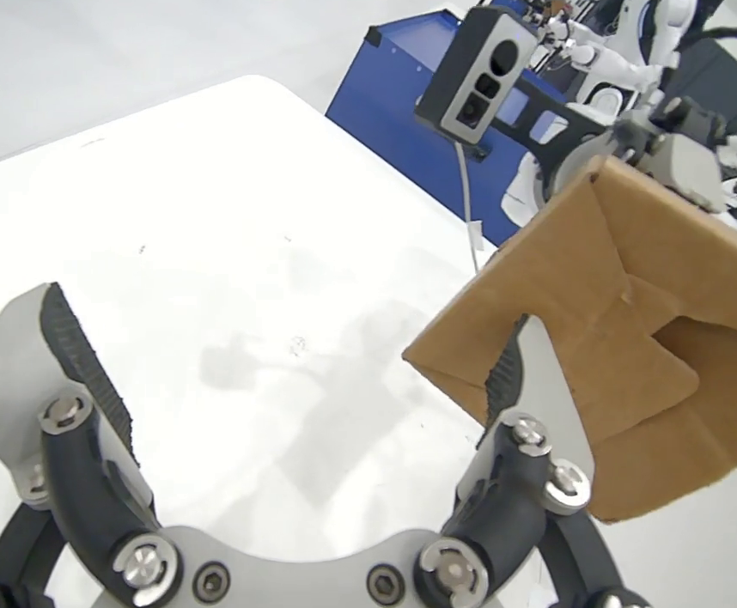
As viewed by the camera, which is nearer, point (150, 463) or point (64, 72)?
point (150, 463)

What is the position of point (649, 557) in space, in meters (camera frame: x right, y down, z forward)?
(1.051, 0.947, 1.648)

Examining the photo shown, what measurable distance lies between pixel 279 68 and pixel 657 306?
101.69 inches

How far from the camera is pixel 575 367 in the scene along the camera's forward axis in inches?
5.72

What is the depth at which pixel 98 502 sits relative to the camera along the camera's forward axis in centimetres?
6.2

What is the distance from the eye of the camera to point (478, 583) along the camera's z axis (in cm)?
6.2

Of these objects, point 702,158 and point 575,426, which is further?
point 702,158

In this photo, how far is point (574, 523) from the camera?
0.09 metres

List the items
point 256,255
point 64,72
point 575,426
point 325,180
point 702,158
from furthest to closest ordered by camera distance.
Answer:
point 64,72 > point 325,180 > point 256,255 > point 702,158 > point 575,426

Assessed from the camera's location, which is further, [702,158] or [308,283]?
[308,283]

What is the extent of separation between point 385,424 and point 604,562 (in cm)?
31.1

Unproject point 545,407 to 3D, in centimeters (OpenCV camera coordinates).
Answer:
(4.0, 2.3, 10.0)

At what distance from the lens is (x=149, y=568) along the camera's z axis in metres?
0.06

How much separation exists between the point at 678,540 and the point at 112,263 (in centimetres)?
231.7

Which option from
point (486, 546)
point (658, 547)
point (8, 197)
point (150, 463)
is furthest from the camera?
point (658, 547)

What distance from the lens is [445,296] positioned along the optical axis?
55.2 centimetres

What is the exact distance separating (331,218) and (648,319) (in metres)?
0.42

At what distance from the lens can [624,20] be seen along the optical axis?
1940 millimetres

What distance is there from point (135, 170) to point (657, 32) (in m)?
2.25

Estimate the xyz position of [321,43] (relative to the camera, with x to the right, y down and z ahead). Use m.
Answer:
(-0.314, -1.823, 2.795)

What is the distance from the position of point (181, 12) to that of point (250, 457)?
8.687 ft

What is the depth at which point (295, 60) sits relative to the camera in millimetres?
2410

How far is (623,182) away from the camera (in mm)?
121
